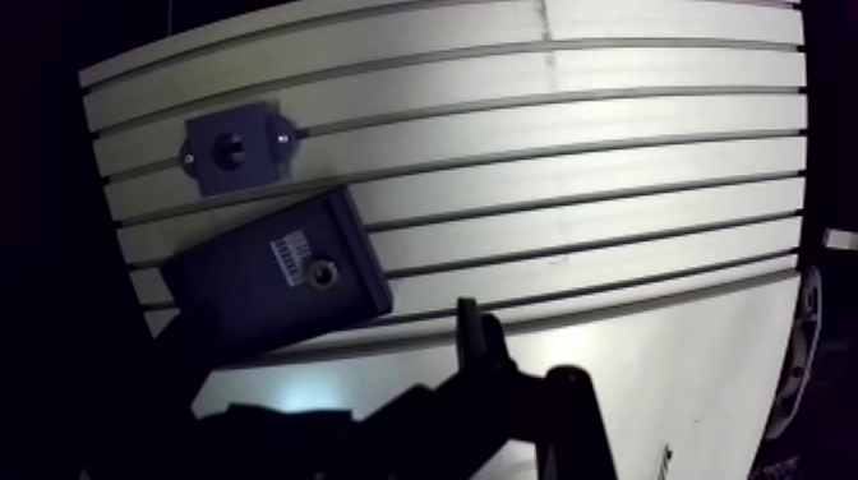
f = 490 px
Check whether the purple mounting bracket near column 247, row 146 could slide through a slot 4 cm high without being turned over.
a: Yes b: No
a

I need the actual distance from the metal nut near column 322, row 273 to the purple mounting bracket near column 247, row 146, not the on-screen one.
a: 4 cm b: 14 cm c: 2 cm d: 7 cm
b

